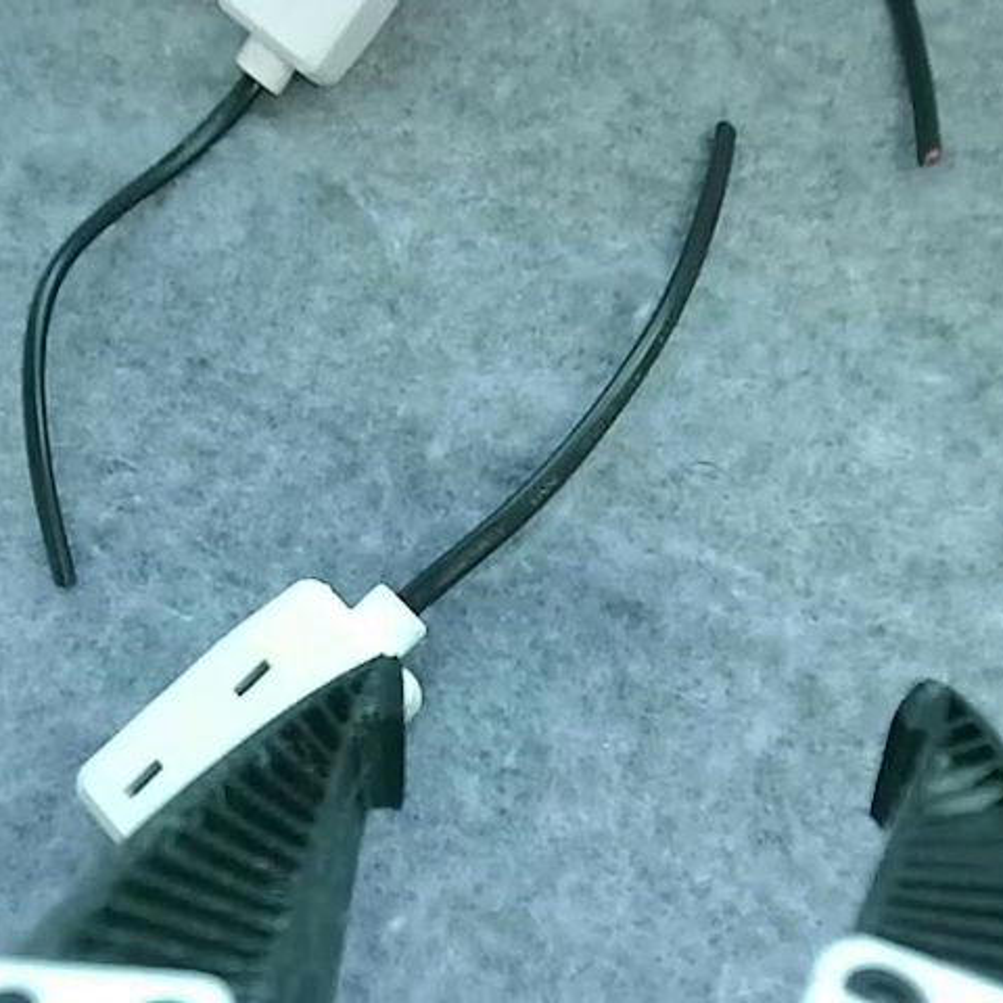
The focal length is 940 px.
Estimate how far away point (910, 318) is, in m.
0.188
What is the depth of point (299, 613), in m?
0.155
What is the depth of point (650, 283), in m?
0.193
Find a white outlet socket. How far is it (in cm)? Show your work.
Position in the image: (239, 709)
Endpoints: (80, 797), (392, 591)
Size in pixels = √((392 − 80)² + (797 − 591)²) = 374 px
Physical size ≈ 5.8 cm
Distance = focal length × physical size ÷ size in pixels = 940 × 5.8 ÷ 374 = 14.6 cm
